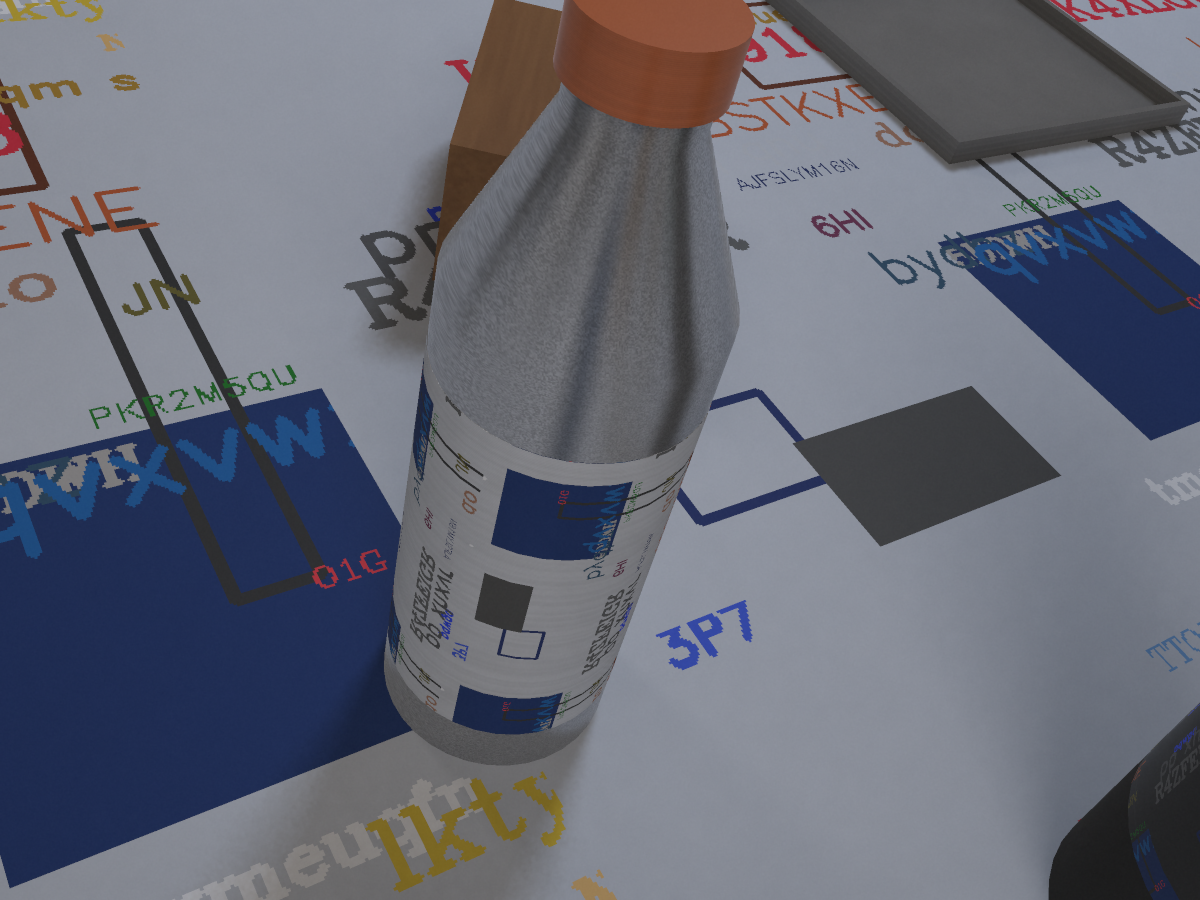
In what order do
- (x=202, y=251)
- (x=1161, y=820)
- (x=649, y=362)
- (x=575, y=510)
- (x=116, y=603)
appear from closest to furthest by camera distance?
(x=649, y=362)
(x=575, y=510)
(x=1161, y=820)
(x=116, y=603)
(x=202, y=251)

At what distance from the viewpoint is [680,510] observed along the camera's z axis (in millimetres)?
373

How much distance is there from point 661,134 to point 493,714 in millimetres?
149

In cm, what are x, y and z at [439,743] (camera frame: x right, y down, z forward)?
(-3.9, 7.2, 30.0)

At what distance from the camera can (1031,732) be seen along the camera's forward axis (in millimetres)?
342

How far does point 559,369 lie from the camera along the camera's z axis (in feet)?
0.684

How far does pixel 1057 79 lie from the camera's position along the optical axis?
2.075 feet

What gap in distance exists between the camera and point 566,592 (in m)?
0.252

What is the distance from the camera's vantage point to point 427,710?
29.3cm

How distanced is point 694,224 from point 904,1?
0.522 metres

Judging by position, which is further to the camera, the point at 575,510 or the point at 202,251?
the point at 202,251

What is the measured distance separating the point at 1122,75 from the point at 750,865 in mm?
522

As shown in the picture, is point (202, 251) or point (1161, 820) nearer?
point (1161, 820)

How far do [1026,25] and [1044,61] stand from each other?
4.0 centimetres

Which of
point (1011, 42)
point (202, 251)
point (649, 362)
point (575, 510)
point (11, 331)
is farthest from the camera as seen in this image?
point (1011, 42)

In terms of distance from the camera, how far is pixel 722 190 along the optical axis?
1.645ft

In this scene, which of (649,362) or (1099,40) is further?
(1099,40)

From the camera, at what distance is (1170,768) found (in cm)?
26.9

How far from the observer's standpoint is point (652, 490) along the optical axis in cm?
23.8

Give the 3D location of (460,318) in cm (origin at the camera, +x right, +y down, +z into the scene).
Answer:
(-2.5, -2.3, 21.5)

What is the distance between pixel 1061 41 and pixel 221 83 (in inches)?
17.69

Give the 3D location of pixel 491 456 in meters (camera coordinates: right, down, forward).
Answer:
(-0.020, 0.001, 0.227)

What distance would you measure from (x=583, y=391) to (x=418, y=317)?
21.1 centimetres
